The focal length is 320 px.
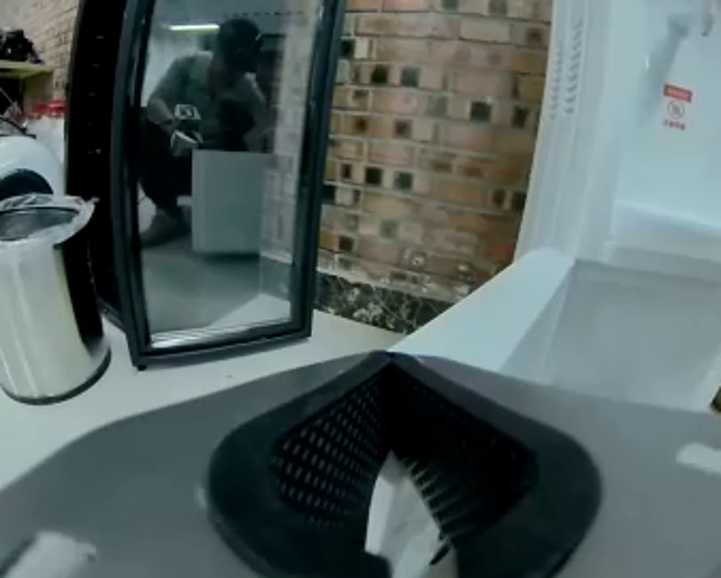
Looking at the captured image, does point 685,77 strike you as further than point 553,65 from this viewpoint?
No

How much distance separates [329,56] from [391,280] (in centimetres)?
53.9

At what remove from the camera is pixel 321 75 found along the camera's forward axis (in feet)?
1.68

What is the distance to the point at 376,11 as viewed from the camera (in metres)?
0.55

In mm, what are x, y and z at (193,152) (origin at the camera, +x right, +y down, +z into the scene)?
(-304, -226, 506)

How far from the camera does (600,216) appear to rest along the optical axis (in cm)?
24.2

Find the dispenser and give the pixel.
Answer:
[683, 60]

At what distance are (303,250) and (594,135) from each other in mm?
560

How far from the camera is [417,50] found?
1.852 feet

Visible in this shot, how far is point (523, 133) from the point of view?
0.56m

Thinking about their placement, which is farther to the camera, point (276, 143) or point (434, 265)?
point (434, 265)

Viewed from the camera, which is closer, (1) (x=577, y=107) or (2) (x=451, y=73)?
(1) (x=577, y=107)

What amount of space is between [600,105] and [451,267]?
0.55 m

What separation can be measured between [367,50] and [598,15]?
561mm

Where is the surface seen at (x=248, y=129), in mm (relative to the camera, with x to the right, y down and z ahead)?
(-218, -289, 540)

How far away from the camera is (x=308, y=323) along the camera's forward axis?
0.76m

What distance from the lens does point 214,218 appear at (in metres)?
0.59

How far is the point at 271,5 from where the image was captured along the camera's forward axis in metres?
0.43
